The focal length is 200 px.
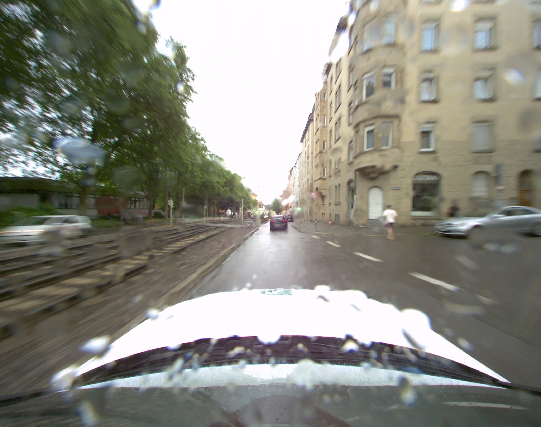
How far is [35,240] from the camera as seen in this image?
10.5 metres

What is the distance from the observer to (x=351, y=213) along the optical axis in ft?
61.4

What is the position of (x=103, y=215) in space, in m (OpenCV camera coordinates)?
(-24.53, 0.45, 29.00)

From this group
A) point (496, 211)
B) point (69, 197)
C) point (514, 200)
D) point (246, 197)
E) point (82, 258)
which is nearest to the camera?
point (82, 258)

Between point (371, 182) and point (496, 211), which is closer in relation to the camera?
point (496, 211)

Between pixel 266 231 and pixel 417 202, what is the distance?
1325 centimetres

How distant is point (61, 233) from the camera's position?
11237mm

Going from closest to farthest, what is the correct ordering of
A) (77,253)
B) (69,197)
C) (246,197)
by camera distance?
1. (77,253)
2. (69,197)
3. (246,197)

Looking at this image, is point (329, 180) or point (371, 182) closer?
point (371, 182)

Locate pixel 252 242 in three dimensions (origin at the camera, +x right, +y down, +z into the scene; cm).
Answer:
(-125, 165, 1134)

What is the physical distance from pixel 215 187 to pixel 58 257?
32747 mm

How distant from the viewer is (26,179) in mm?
22285

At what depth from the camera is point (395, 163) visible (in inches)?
527

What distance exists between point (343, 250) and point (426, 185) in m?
12.8

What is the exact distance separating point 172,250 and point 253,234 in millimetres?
6907

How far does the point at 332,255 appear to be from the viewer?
7252mm

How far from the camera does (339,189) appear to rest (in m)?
21.3

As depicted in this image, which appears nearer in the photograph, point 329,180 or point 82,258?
point 82,258

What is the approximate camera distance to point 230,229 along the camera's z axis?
2134 centimetres

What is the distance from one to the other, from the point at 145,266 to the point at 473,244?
11.8 m

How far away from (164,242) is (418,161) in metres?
17.1

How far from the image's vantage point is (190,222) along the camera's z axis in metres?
30.5

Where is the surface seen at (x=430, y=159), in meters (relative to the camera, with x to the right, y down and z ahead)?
(10.62, -3.54, 13.77)
